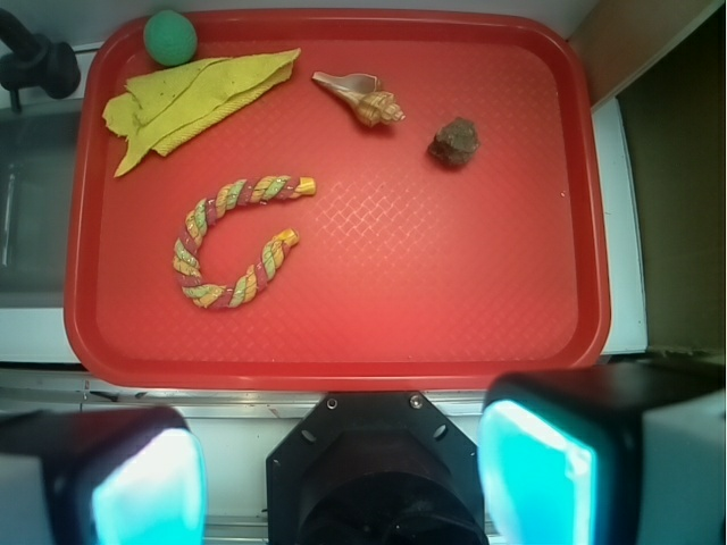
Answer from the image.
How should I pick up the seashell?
Gently, without squeezing hard.
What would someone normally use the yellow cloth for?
It is normally used for wiping and cleaning surfaces.
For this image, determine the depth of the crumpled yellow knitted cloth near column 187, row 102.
0.307 meters
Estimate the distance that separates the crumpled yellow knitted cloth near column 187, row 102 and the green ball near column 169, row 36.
0.058 meters
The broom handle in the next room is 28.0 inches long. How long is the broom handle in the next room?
The broom handle is 28.0 inches long.
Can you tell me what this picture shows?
A red tray seen from above holds a green ball, a yellow cloth, a seashell, a brown rock-like lump and a curved, colourful twisted rope, with parts of a gripper at the bottom edge.
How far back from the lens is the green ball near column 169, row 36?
0.299 meters
